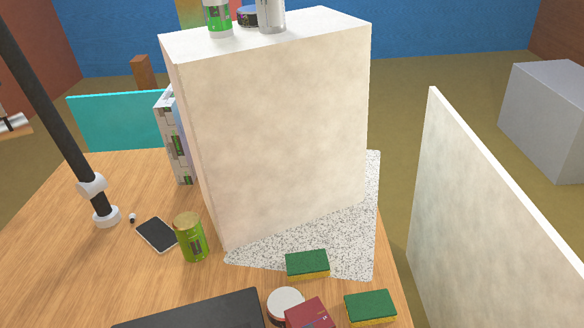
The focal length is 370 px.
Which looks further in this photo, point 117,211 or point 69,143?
point 117,211

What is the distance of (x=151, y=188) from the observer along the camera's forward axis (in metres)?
1.216

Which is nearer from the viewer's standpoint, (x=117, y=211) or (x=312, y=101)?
(x=312, y=101)

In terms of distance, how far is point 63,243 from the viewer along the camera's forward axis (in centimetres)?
103.7

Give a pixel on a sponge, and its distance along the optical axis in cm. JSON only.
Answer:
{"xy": [307, 264], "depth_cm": 86.7}

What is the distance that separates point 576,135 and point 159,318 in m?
2.186

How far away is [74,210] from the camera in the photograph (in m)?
1.154

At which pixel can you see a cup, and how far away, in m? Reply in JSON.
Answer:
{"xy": [17, 125], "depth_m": 1.090}

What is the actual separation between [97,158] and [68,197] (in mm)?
230

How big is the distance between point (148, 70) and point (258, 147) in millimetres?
1969

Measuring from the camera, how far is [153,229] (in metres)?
1.040

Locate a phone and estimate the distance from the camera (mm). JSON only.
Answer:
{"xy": [157, 234], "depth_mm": 1021}

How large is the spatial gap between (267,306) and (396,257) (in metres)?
1.177

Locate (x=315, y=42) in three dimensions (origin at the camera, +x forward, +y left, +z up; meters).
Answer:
(0.766, -0.049, 0.252)

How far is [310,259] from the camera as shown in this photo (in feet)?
2.885

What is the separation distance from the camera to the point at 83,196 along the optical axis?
1.015 metres

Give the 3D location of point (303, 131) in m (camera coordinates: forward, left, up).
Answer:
(0.867, -0.028, 0.077)

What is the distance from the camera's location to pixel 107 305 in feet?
2.796

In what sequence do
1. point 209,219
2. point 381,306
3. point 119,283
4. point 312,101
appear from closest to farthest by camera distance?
point 381,306 < point 312,101 < point 119,283 < point 209,219

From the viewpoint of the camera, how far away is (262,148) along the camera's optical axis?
0.843 m
